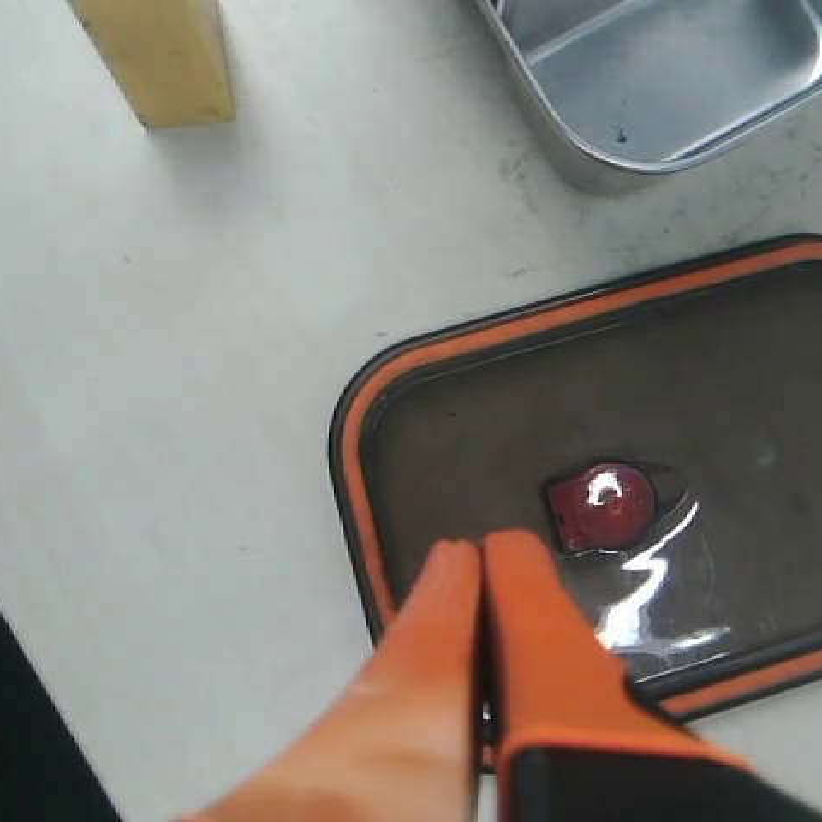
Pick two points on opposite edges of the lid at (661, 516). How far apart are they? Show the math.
Real span ~ 15.6 cm
Endpoints: (596, 286), (716, 712)
Apparent span = sqrt((716 - 596)**2 + (712 - 286)**2) = 443 px
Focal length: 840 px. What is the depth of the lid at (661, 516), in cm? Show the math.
Depth = focal length * real span / apparent span = 840 * 15.6 / 443 = 29.6 cm
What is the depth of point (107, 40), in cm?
27.0
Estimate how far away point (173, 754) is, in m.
0.29
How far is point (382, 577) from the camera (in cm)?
29.5
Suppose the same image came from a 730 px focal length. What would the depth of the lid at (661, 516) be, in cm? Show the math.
Depth = focal length * real span / apparent span = 730 * 15.6 / 443 = 25.7 cm
